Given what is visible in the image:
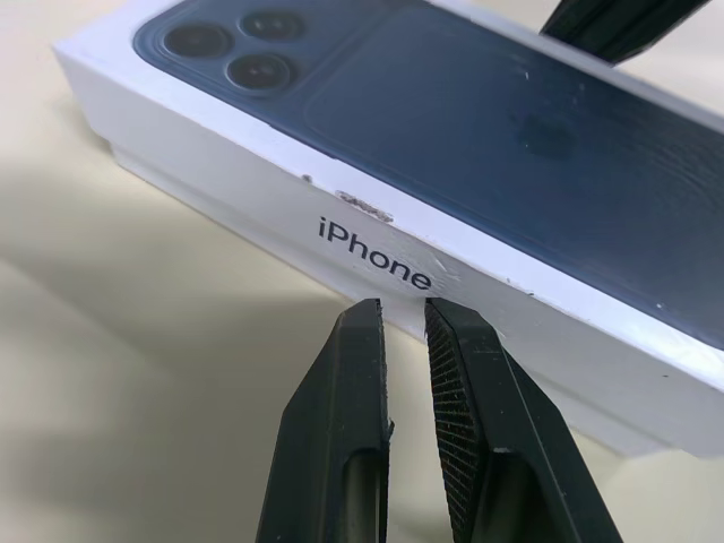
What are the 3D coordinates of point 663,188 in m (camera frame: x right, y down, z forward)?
(0.073, -0.021, 0.107)

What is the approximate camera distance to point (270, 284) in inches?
5.03

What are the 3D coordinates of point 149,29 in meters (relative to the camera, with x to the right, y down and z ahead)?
(-0.053, -0.061, 0.111)

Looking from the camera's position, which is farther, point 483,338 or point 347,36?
point 347,36

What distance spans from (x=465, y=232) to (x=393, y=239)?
0.048 feet

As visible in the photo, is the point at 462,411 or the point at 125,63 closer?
the point at 462,411

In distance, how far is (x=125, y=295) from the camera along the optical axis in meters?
0.118

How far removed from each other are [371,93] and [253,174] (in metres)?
0.035

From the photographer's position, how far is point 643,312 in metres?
0.086

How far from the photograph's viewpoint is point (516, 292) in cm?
8.6

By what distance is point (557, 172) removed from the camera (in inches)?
4.06

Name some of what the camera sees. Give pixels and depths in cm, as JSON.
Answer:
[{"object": "white box", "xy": [215, 198], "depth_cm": 11.6}]

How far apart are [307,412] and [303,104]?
0.071m

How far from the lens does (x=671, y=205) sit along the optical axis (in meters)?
0.104

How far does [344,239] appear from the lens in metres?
0.099

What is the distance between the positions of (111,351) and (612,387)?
0.382 ft

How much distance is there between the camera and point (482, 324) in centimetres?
7.9

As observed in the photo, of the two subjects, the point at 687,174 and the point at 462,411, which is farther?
the point at 687,174
